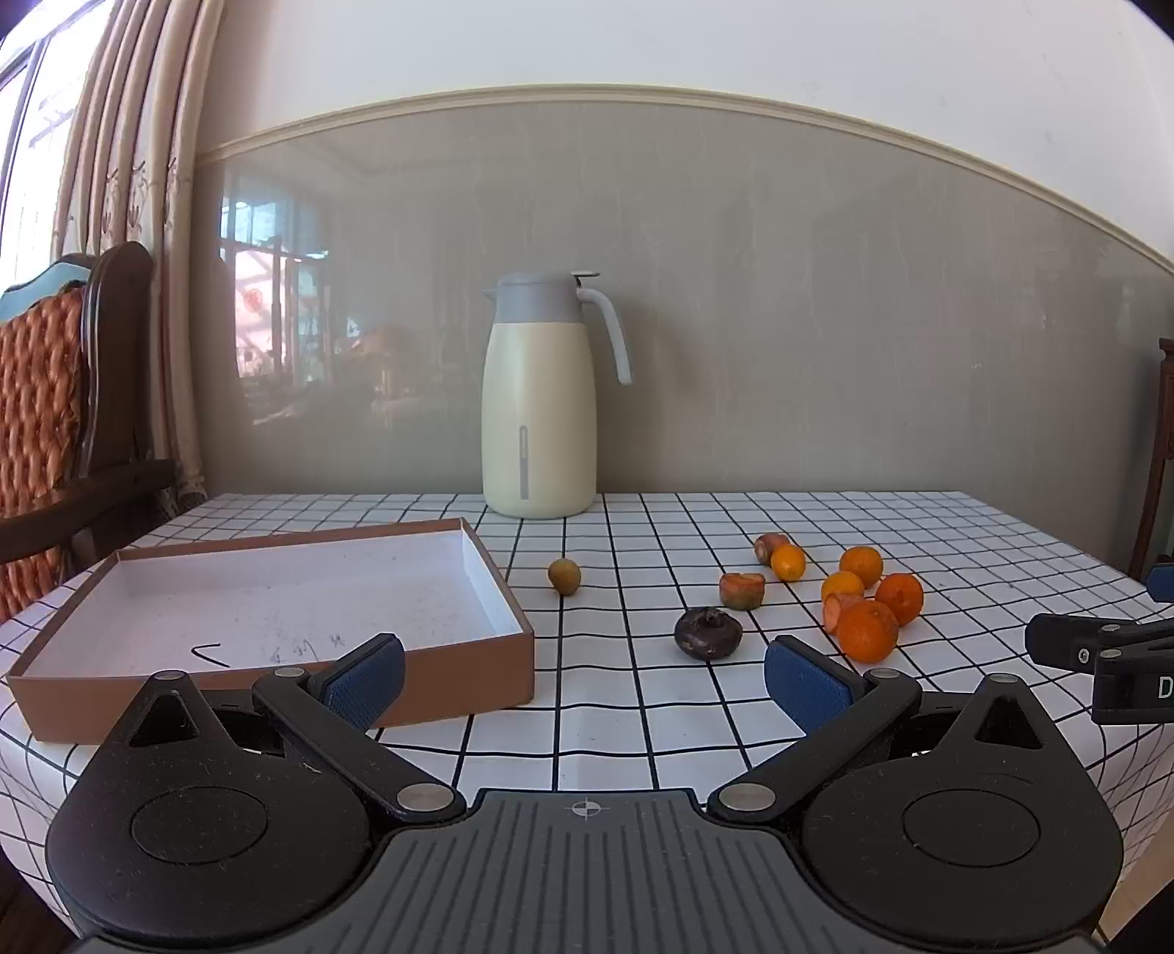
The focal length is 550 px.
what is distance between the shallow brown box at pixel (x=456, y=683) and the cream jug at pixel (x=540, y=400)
37.1 cm
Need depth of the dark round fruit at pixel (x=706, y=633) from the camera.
33.7 cm
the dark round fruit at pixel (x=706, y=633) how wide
4.4 cm
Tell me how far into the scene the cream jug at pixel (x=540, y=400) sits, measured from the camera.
58.2 cm
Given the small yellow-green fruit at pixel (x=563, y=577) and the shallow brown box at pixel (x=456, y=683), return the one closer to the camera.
the shallow brown box
